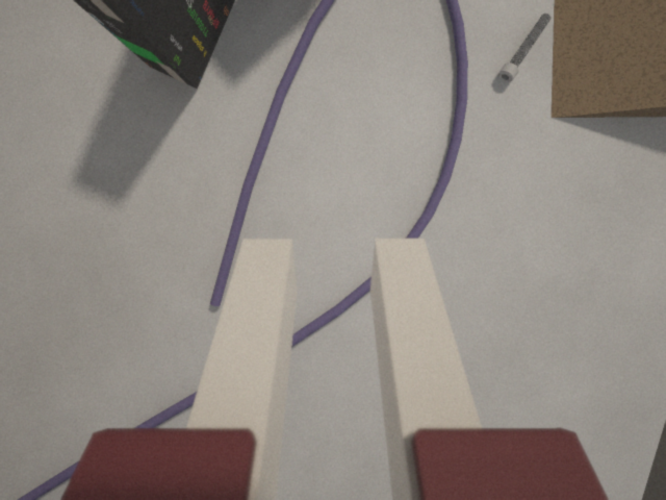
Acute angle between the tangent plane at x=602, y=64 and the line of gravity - 70 deg
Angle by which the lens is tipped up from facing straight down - 3 deg
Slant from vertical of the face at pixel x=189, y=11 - 0 deg
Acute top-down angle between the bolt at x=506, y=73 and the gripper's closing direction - 56 deg
